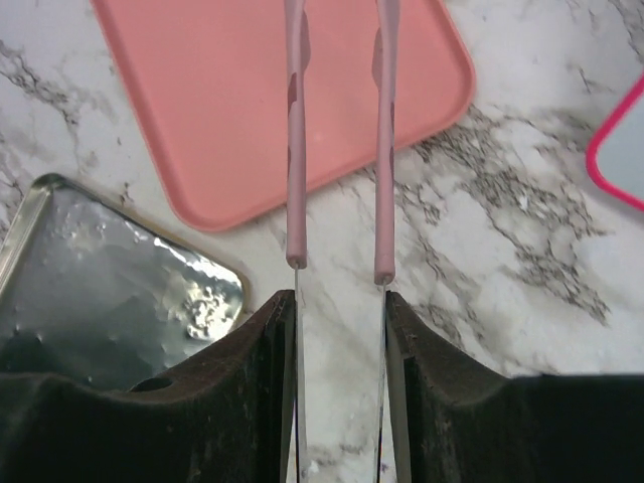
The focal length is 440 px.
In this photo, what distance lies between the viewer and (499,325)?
27.0 cm

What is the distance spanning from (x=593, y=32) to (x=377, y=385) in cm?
26.9

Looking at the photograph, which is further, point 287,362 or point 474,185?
point 474,185

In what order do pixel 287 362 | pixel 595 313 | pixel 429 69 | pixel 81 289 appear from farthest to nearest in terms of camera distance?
pixel 81 289, pixel 429 69, pixel 595 313, pixel 287 362

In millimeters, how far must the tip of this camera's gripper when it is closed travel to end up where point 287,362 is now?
39

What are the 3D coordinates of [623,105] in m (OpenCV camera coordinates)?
(0.156, -0.071, 0.213)

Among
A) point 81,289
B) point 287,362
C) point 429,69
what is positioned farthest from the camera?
point 81,289

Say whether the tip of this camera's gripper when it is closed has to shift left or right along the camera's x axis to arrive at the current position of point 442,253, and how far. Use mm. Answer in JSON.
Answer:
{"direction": "right", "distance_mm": 72}

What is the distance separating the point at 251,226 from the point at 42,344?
179 millimetres

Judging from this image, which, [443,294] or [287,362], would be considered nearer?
[287,362]

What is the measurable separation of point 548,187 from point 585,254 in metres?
0.05

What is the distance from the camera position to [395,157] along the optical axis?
0.947ft

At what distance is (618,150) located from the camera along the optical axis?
8.85 inches

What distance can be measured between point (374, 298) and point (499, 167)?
0.12 meters

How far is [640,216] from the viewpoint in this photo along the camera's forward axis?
25.6 cm

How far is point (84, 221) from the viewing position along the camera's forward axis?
0.33 meters

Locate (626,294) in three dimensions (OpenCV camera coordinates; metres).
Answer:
(0.189, 0.033, 0.255)

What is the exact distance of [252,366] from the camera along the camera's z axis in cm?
8.4

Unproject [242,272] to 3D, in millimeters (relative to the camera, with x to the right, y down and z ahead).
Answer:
(-54, 21, 306)

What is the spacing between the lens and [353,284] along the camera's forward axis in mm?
291

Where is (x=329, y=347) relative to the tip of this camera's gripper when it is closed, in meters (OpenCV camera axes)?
(-0.001, 0.051, 0.143)

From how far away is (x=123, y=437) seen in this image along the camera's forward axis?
44 mm

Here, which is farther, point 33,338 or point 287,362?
point 33,338

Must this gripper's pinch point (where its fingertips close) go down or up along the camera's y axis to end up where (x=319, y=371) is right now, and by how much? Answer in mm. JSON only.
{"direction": "down", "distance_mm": 67}

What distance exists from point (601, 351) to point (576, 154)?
0.411 ft

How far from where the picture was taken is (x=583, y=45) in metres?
0.27

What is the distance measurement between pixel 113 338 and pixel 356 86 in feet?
0.81
